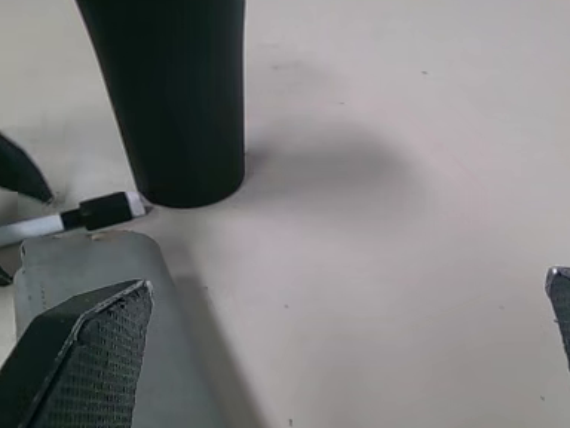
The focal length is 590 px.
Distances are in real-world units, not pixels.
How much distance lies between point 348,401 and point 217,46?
158mm

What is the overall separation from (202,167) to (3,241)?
0.100 meters

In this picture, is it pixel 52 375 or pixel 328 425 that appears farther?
pixel 328 425

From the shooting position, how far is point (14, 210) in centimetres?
30.6

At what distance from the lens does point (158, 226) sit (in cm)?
29.3

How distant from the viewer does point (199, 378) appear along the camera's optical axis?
0.188 metres

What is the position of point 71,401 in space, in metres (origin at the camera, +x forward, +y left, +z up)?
(0.068, 0.025, -0.022)

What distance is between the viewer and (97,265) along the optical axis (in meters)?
0.224

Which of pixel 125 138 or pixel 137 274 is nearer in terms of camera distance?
pixel 137 274

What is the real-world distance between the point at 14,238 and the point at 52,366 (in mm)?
235

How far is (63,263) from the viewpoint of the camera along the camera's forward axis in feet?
0.729

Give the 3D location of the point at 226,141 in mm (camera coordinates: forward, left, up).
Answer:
(289, 29, 35)

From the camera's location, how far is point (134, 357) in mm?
93

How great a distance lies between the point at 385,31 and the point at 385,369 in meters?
0.363

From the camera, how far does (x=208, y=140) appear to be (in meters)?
0.282

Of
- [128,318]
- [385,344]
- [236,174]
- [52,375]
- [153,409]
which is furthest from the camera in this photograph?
[236,174]

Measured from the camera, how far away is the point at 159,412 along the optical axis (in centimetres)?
17.4

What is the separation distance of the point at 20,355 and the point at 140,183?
238mm

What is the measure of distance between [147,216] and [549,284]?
23.1cm

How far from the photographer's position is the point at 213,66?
0.863 ft

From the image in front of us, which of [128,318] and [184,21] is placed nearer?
[128,318]

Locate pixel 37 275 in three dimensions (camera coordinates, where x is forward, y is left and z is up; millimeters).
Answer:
(211, 90, -22)

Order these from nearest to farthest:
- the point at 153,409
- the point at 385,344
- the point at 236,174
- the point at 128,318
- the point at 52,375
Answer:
the point at 52,375 → the point at 128,318 → the point at 153,409 → the point at 385,344 → the point at 236,174
